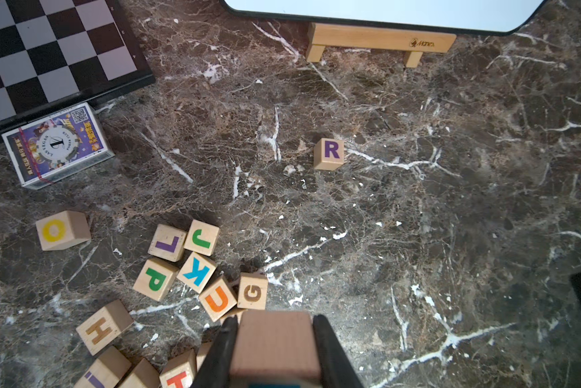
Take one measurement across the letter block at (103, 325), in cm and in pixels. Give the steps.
Physical span ≈ 2.9 cm
Opposite edges: (94, 313), (114, 338)
Span in the image = √((114 - 94)² + (338 - 313)²) = 32 px
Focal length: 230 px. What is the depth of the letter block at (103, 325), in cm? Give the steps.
Distance from the camera = focal length × physical span / span in the image = 230 × 2.9 / 32 = 20.8 cm
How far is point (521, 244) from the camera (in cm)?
32.7
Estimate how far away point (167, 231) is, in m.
0.238
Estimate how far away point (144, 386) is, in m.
0.213
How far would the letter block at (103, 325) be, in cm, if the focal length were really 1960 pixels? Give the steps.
Distance from the camera = focal length × physical span / span in the image = 1960 × 2.9 / 32 = 177.6 cm
